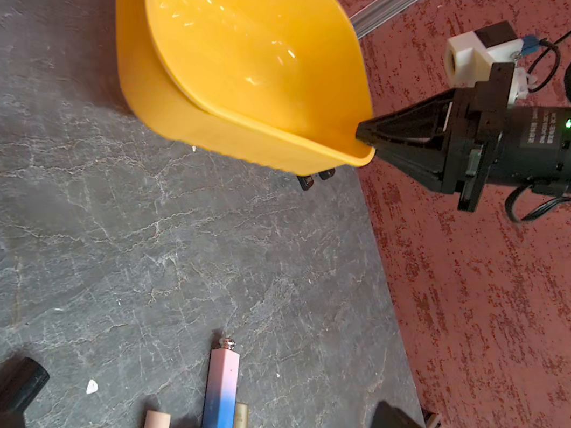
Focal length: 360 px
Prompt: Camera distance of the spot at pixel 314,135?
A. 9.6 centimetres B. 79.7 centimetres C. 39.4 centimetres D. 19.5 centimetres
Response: C

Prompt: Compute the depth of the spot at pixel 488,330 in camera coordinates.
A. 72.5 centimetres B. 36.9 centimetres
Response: A

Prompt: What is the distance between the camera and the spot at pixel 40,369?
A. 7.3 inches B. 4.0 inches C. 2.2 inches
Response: A

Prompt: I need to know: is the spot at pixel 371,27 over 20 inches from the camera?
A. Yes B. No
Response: A

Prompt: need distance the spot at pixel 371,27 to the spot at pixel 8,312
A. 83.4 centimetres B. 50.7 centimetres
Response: A

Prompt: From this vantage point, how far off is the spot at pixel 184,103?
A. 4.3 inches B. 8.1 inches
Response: B

